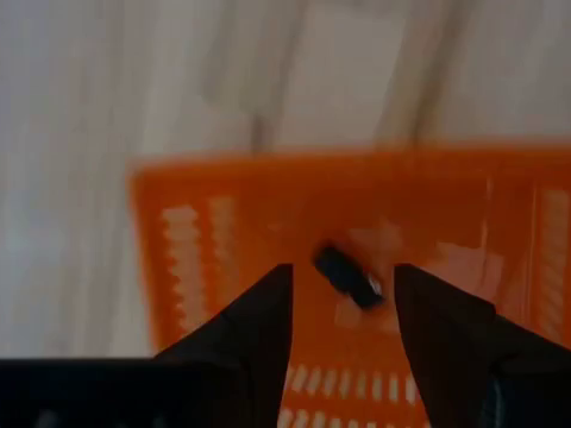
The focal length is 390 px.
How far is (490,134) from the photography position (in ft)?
0.47

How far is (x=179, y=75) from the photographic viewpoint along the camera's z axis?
0.18 meters

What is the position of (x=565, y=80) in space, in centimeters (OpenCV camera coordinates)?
(10.3, -4.9, 13.2)

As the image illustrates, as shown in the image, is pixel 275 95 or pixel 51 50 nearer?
pixel 275 95

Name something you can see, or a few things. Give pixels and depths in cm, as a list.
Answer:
- orange bin [529,238]: 14.4 cm

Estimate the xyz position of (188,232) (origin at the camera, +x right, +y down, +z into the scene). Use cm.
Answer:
(-3.6, 0.7, 15.0)

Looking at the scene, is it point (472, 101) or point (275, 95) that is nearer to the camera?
point (472, 101)

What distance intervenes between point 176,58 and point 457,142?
12.9 cm

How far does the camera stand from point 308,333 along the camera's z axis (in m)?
0.18

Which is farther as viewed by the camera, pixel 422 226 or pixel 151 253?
pixel 422 226

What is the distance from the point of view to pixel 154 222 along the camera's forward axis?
0.443 feet

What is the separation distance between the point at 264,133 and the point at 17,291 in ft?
0.60

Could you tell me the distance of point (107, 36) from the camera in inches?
7.45

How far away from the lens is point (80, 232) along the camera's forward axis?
21.7 cm

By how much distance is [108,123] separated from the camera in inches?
7.80

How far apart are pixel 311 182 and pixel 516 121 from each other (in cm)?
8.5

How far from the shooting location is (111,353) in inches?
8.91

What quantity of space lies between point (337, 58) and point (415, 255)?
0.09m
